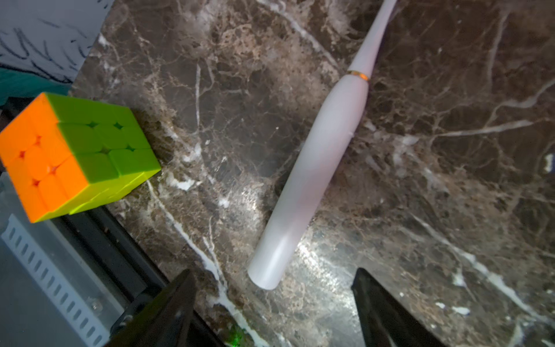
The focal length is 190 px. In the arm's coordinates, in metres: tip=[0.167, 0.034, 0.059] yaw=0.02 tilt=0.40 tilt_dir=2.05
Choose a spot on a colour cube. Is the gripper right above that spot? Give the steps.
Colour cube: at (75, 151)
Where the gripper would land: (281, 248)
Gap right in the picture ≈ -0.112 m
Gap up in the picture ≈ 0.059 m
Picture right, in the arm's axes = (cos(yaw), sin(yaw)) = (cos(0.02), sin(0.02)) = (1.000, 0.020)
Picture up, in the arm's axes = (-sin(yaw), cos(yaw)) = (-0.020, 1.000)
Move = gap right × picture right + gap up × picture up = -0.112 × (1.000, 0.020) + 0.059 × (-0.020, 1.000) = (-0.113, 0.057) m
Target = tip + move = (0.167, 0.034) + (-0.113, 0.057) = (0.054, 0.091) m
Length of the move = √((-0.113)² + 0.057²) = 0.127 m
Lined up (within 0.02 m)? 0.127 ≥ 0.02, so no
